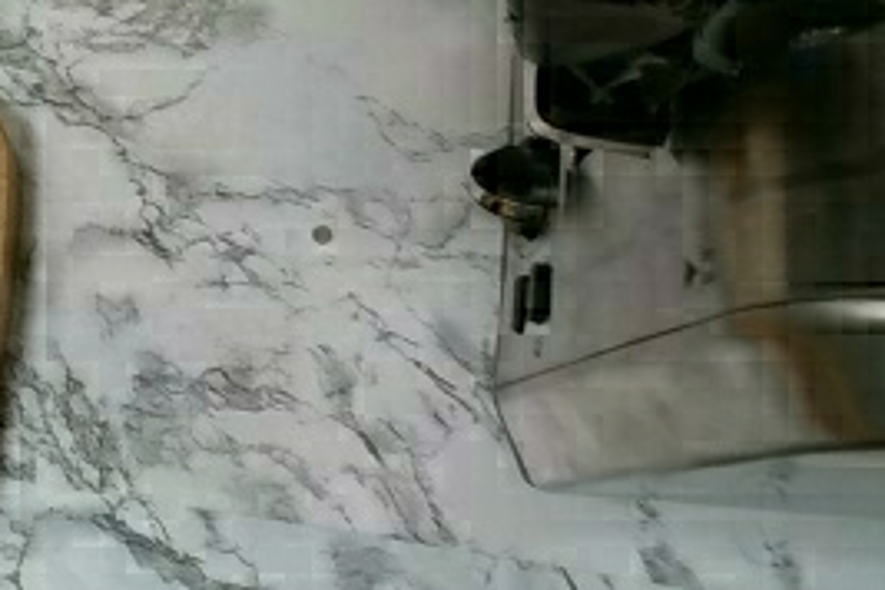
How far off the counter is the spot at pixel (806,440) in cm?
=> 15.1
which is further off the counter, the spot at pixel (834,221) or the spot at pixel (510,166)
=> spot at pixel (834,221)
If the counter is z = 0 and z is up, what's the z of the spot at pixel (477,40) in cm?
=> 0.0
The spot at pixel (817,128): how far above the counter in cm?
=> 16.5
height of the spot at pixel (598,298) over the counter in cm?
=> 9.8
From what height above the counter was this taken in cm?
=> 30.7
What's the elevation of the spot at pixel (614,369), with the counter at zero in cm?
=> 10.5
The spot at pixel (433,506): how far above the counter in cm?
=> 0.0
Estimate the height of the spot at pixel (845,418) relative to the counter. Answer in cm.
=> 15.9
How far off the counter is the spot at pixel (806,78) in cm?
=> 16.5
